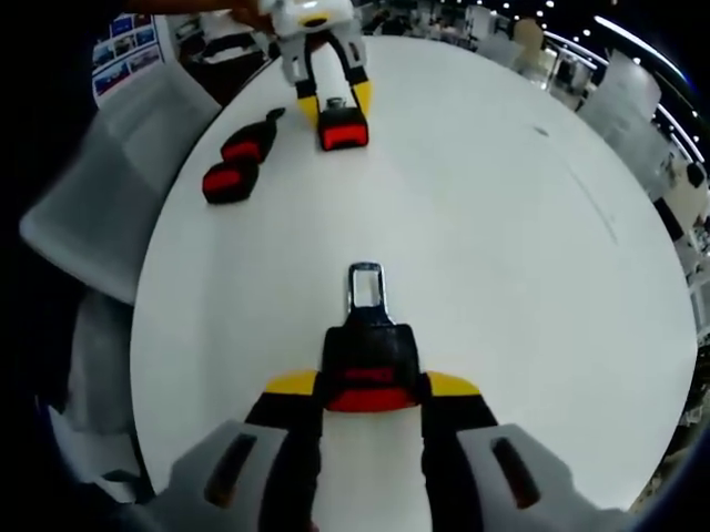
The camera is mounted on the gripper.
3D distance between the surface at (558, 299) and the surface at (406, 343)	0.15 meters
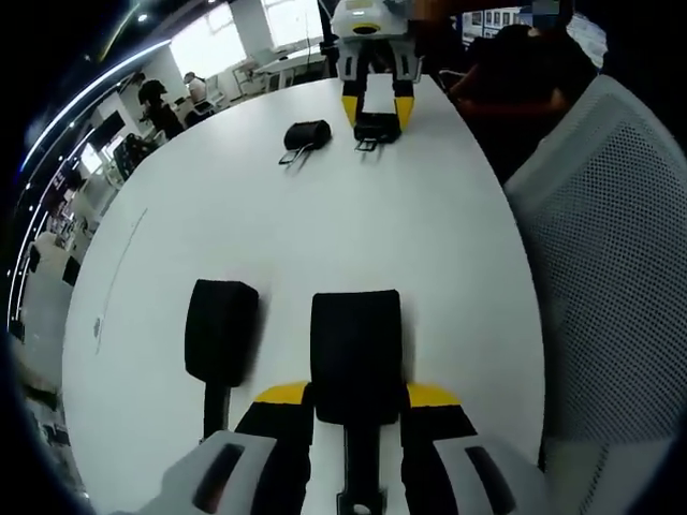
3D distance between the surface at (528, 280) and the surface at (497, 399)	0.09 meters
